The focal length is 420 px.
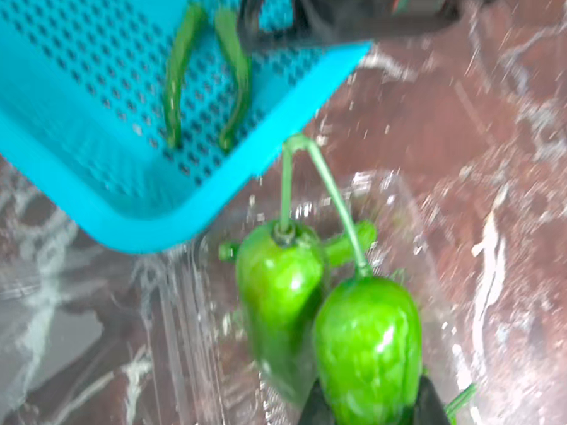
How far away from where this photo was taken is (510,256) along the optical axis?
0.29 m

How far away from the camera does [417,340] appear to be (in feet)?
0.26

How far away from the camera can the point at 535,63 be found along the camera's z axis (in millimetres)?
322

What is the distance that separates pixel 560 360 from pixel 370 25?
0.27 meters

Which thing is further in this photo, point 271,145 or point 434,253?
point 434,253

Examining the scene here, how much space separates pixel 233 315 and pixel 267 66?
0.17 m

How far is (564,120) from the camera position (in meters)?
0.31

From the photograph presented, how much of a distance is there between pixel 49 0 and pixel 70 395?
0.875ft

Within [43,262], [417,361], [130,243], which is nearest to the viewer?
[417,361]

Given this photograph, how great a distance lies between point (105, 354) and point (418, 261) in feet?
0.68

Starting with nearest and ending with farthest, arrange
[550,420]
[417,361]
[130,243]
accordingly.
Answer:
1. [417,361]
2. [130,243]
3. [550,420]

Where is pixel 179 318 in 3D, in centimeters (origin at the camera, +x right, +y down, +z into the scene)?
(-6.2, 6.1, 30.3)

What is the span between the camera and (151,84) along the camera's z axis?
336mm

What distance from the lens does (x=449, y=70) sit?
1.071 feet

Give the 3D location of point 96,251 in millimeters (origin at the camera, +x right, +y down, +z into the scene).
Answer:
(-117, 21, 316)

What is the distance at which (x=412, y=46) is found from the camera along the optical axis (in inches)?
13.10

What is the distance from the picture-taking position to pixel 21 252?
320 mm

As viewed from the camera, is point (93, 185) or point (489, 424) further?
point (489, 424)

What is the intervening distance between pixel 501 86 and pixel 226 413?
302 mm

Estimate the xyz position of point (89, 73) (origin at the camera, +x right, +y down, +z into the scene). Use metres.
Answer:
(-0.138, -0.098, 0.340)

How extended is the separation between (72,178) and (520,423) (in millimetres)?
292

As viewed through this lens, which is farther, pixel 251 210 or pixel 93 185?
pixel 251 210

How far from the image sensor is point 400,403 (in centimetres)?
7.6
